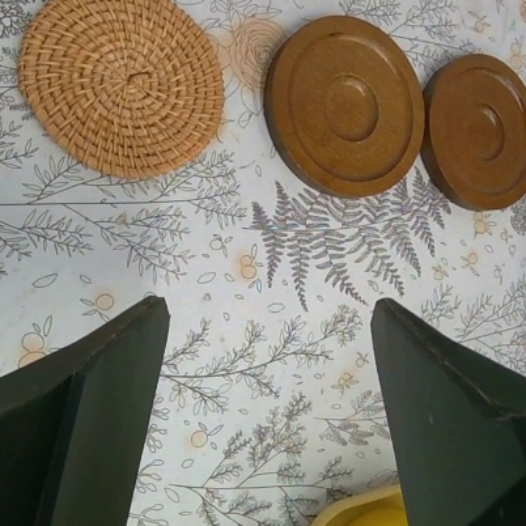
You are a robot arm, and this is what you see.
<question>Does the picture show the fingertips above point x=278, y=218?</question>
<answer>Nope.</answer>
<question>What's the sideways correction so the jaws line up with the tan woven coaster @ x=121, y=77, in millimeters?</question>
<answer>Should be 75 millimeters left.</answer>
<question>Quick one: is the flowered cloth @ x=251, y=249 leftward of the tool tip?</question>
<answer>yep</answer>
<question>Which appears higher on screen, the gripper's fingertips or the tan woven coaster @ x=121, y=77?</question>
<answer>In the frame, the tan woven coaster @ x=121, y=77 appears higher than the gripper's fingertips.</answer>
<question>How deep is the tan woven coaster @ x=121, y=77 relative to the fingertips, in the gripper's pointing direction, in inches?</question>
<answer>The tan woven coaster @ x=121, y=77 is 5.6 inches ahead.</answer>
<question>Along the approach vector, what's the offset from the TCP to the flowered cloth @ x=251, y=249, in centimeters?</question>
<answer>Roughly 10.0 centimeters ahead of the tips.</answer>
